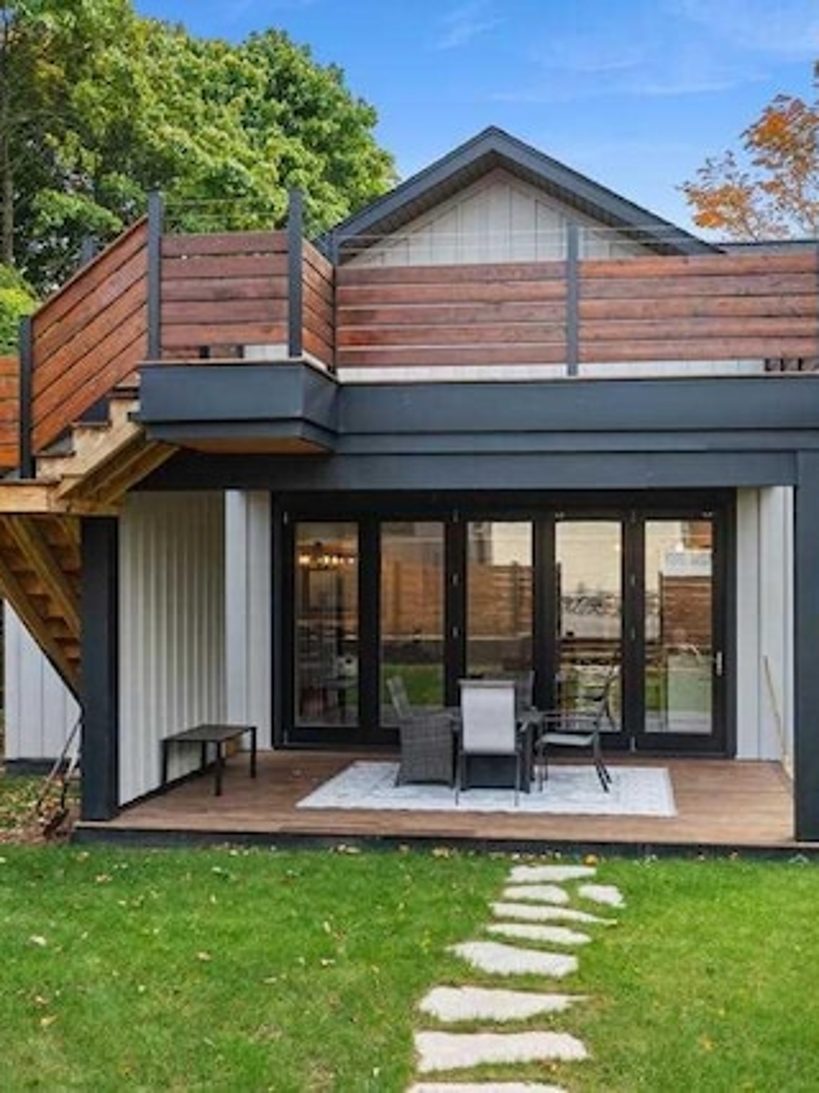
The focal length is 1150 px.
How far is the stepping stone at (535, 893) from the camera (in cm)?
595.7
